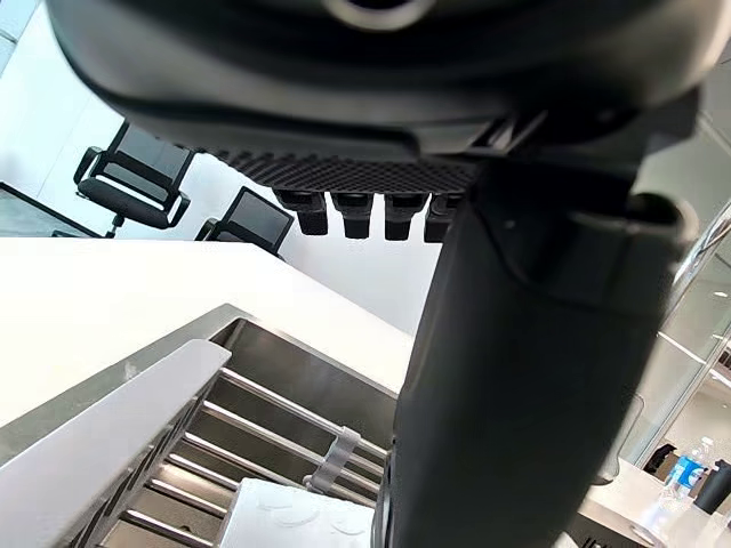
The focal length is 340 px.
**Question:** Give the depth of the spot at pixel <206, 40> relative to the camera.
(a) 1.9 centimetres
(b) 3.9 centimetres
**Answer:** b

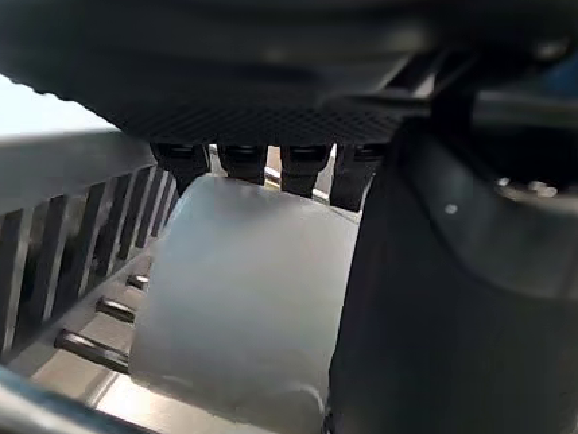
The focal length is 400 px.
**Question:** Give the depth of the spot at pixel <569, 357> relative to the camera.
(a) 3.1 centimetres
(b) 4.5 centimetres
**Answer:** b

